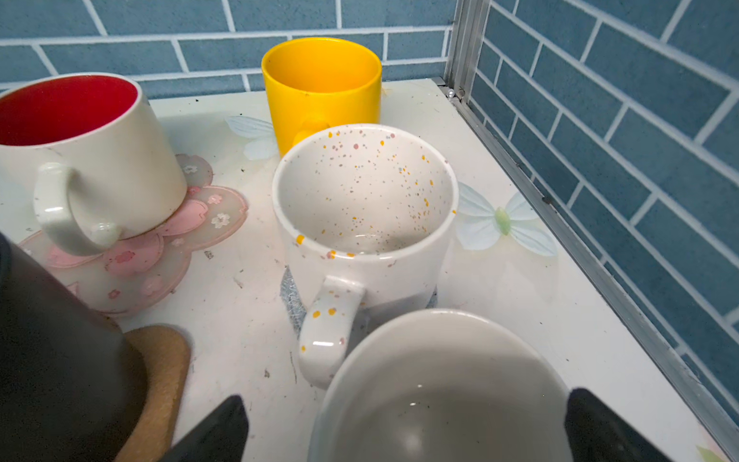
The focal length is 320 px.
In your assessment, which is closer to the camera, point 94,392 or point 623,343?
point 94,392

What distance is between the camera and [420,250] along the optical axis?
133mm

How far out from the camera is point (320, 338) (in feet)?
0.38

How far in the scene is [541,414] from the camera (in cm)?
11.7

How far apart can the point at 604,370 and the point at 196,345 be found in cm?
26.2

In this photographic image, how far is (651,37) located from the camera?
0.747 ft

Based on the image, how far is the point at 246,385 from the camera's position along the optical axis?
0.20 meters

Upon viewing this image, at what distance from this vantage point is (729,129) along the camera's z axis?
192 millimetres

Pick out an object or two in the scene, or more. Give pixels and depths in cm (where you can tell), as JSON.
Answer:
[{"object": "side wall", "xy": [682, 97], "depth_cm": 21.5}, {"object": "red-lined mug", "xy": [79, 157], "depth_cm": 20.3}, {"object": "yellow mug", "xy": [323, 87]}, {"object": "pale mug", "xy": [438, 461], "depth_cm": 16.7}, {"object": "black mug", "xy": [25, 361], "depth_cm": 12.2}, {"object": "speckled mug", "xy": [366, 202], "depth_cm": 22.4}]

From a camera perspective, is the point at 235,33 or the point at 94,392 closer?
the point at 94,392

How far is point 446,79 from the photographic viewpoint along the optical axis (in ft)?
1.63

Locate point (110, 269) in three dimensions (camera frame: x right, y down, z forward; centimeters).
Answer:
(-17.9, 2.4, 24.4)

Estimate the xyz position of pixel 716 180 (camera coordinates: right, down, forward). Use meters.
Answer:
(0.244, -0.034, 0.204)

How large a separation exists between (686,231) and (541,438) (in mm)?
226

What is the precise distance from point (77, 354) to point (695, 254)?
379 millimetres

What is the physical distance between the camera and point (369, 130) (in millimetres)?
185

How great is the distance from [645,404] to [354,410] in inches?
7.54
